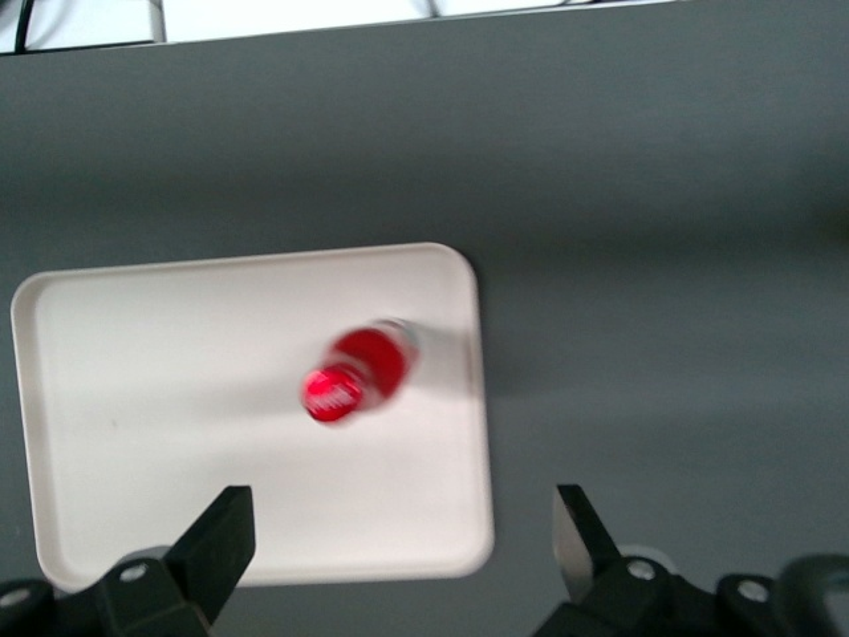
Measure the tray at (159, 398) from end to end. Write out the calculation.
Actual size ≈ 38.5 cm
Endpoints: (25, 441), (484, 406)
Size in the image = √((484 − 25)² + (441 − 406)²) = 460 px
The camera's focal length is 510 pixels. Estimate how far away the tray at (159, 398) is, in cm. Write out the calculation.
Distance = focal length × actual size / size in the image = 510 × 38.5 / 460 = 42.7 cm
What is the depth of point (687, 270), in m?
0.402
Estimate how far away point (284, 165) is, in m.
0.408
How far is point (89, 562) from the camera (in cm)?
43.0
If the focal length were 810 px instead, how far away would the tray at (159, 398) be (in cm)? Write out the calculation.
Distance = focal length × actual size / size in the image = 810 × 38.5 / 460 = 67.8 cm
